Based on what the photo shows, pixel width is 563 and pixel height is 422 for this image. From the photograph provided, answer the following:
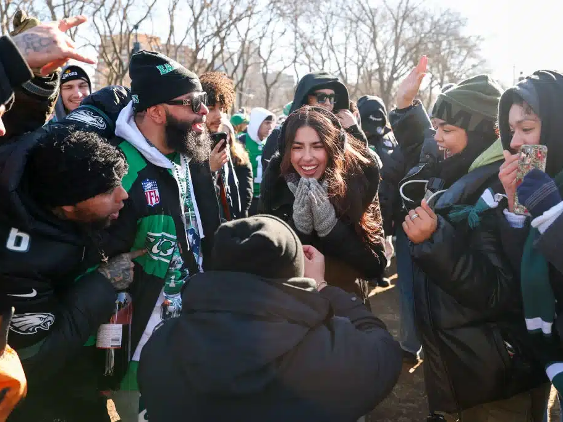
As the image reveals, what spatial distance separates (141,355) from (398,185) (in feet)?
12.9

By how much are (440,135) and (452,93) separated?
0.29 metres

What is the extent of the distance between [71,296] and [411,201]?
295 centimetres

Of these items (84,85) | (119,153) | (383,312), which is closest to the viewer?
(119,153)

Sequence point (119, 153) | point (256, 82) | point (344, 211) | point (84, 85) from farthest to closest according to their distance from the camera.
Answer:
point (256, 82) > point (84, 85) > point (344, 211) > point (119, 153)

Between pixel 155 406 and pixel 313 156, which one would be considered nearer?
pixel 155 406

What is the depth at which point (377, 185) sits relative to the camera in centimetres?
309

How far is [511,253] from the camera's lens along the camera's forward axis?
7.47ft

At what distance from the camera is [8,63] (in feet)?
5.58

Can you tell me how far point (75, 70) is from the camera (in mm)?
4836

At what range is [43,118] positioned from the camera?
2.54 m

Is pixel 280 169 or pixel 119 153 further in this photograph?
pixel 280 169

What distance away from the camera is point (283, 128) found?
3115 mm

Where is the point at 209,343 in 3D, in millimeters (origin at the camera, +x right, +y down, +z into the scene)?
(-219, 400, 1463)

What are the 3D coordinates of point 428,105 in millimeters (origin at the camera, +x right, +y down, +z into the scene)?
(12438, -8885, 40993)

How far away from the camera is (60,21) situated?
212 cm

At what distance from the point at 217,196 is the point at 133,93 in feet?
2.70

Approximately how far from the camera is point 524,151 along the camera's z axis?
209cm

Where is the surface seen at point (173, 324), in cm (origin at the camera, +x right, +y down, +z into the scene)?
(-36, 38, 161)

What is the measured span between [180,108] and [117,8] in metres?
15.9

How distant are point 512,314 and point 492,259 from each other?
0.97ft

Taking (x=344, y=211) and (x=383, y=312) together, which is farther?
(x=383, y=312)

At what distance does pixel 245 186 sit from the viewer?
535 cm
